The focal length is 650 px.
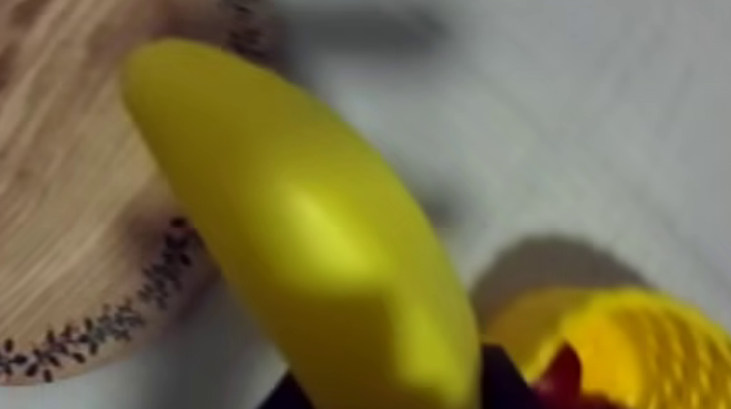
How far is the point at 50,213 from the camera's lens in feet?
1.01

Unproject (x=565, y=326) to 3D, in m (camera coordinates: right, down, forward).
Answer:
(0.080, 0.049, 0.247)

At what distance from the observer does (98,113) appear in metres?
0.31

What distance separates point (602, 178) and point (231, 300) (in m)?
0.22

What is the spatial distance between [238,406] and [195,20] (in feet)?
0.66

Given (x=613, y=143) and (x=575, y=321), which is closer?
(x=575, y=321)

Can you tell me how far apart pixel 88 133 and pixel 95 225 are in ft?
0.15

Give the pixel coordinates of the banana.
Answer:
(306, 241)

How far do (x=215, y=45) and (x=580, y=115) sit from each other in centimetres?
20.6

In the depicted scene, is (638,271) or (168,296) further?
(638,271)

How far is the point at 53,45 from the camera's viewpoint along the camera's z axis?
11.95 inches

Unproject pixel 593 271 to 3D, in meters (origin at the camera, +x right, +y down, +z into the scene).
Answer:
(0.134, 0.039, 0.362)

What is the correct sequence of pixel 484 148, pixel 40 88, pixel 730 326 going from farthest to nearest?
1. pixel 730 326
2. pixel 484 148
3. pixel 40 88

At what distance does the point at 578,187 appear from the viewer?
358 mm

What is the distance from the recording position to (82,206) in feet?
1.01

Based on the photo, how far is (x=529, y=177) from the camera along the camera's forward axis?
35.2 cm

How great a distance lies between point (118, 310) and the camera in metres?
0.31

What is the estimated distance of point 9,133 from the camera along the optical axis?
30.2 centimetres
